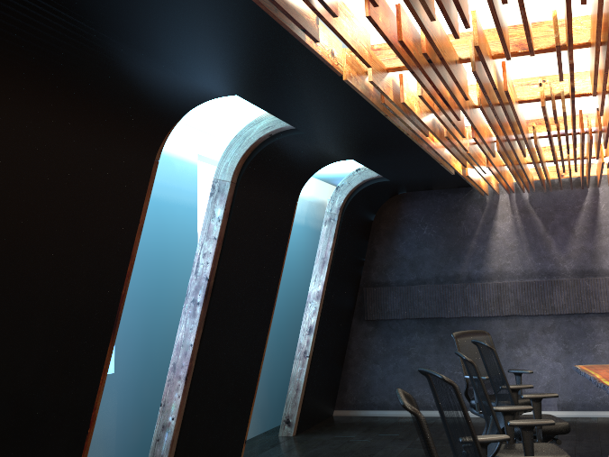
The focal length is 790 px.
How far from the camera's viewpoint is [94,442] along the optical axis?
6.95 metres

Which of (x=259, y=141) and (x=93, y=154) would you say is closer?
(x=93, y=154)

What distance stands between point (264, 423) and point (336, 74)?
647 centimetres

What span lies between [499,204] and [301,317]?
3.37 m

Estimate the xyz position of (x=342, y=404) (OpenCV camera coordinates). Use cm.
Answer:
(54, 244, 1159)

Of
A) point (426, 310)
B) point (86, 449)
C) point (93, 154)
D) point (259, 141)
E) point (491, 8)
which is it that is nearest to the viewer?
point (491, 8)

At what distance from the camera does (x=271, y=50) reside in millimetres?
4489

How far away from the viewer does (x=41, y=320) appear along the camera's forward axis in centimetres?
488

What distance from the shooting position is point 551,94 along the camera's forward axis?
5.81 meters

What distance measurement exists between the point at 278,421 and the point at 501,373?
16.3 ft

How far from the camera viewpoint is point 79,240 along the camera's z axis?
5.04 meters

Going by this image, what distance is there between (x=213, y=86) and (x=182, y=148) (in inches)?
138

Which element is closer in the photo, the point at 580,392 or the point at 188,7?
the point at 188,7

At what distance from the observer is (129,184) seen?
5417mm

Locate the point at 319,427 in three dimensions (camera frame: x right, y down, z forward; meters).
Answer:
(0.19, 2.53, 10.65)

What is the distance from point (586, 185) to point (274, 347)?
475 centimetres

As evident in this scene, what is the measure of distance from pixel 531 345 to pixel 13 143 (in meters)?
8.23

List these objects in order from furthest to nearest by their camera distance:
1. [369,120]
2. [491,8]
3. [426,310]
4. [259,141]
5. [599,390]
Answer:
[426,310] → [599,390] → [259,141] → [369,120] → [491,8]

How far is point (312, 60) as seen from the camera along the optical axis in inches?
186

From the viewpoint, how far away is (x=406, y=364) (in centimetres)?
1132

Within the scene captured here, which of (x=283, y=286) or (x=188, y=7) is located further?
(x=283, y=286)

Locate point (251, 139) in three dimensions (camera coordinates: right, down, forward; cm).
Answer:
(-46, -78, 691)

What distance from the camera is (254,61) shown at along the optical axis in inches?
185
